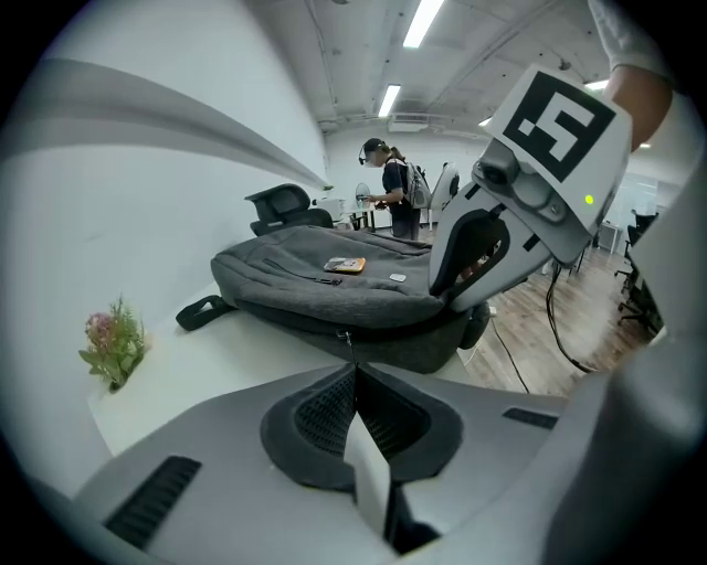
**Question:** Is it point x=463, y=142 or point x=420, y=347 that's farther from the camera?
**Answer:** point x=463, y=142

**Question:** Checking: how far is the office chair seen at x=291, y=205 from point x=254, y=149? I need it in cm. Round it.
**Answer:** around 82 cm

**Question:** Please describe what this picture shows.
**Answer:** A wide-angle view from a gripper shows a dark grey backpack on a white surface, with another gripper device touching it and a person wearing a cap standing in the office behind.

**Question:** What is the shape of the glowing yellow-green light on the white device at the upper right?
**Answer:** Round.

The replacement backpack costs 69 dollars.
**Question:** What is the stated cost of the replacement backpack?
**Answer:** 69 dollars.

**Question:** Say the depth of the office chair seen at x=291, y=205. I need it in cm. Round it.
**Answer:** around 72 cm

